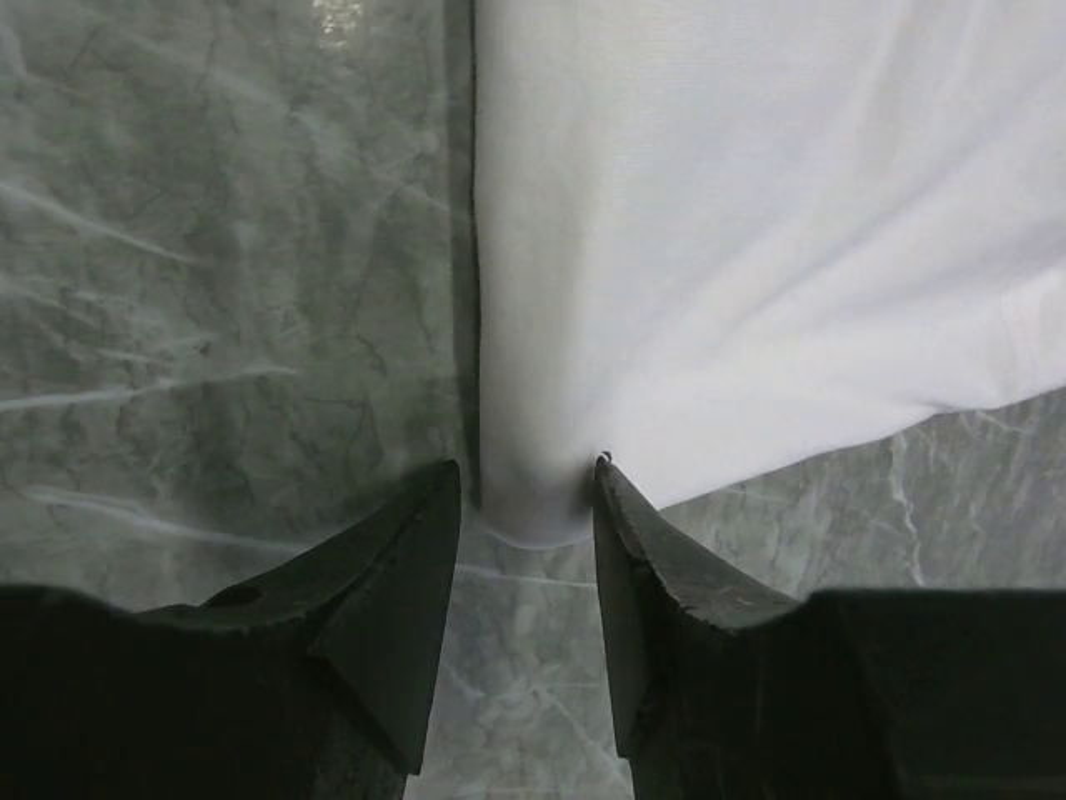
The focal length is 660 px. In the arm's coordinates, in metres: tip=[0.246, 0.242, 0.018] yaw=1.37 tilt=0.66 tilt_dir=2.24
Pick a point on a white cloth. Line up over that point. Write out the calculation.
White cloth: pixel (772, 220)
Where the gripper would land: (518, 472)
Gap right in the picture ≈ 0.064 m
Gap up in the picture ≈ 0.054 m
Picture right, in the arm's axes = (cos(yaw), sin(yaw)) = (cos(1.37), sin(1.37)) = (0.199, 0.980)
Picture up, in the arm's axes = (-sin(yaw), cos(yaw)) = (-0.980, 0.199)
Move = gap right × picture right + gap up × picture up = 0.064 × (0.199, 0.980) + 0.054 × (-0.980, 0.199) = (-0.040, 0.073) m
Target = tip + move = (0.246, 0.242) + (-0.040, 0.073) = (0.206, 0.315) m
Length of the move = √((-0.040)² + 0.073²) = 0.083 m
Lined up to begin with (within 0.02 m)? 0.083 ≥ 0.02, so no
